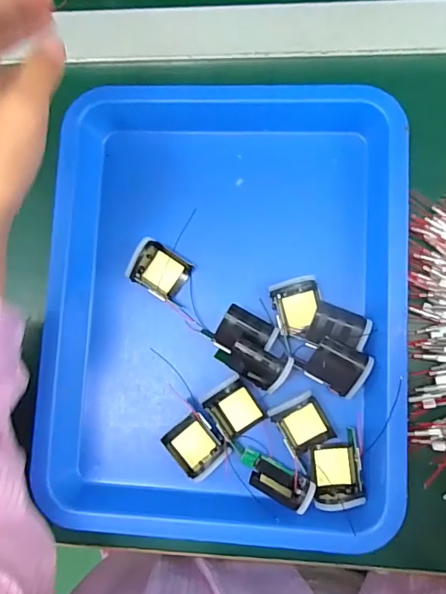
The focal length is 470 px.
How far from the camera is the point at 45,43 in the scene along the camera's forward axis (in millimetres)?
259

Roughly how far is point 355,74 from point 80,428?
0.358m

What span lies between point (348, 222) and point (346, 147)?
0.194 ft

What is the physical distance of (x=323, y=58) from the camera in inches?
15.25

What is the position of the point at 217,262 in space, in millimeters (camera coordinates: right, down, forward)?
(-5, -28, 378)

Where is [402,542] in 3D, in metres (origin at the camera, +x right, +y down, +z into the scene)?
(0.140, 0.192, 0.366)

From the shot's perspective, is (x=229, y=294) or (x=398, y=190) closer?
(x=398, y=190)

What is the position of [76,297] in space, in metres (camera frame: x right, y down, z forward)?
(-0.115, 0.000, 0.369)

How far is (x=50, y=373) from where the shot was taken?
1.150 ft

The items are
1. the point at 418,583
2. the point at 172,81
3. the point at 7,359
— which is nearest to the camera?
the point at 7,359

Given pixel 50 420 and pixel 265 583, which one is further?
pixel 50 420

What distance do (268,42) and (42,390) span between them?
0.336 metres

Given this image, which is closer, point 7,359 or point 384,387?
point 7,359

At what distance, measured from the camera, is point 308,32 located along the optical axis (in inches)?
15.35

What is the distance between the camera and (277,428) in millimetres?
346

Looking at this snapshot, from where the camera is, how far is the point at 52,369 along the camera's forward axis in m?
0.351

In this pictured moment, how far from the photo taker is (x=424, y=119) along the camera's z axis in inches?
14.58

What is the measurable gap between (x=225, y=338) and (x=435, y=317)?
6.20 inches

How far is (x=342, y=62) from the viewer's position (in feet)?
1.258

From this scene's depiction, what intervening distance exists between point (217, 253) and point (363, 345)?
133mm

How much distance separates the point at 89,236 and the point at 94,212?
20mm

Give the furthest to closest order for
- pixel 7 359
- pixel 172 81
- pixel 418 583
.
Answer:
pixel 172 81
pixel 418 583
pixel 7 359

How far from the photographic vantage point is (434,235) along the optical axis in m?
0.353
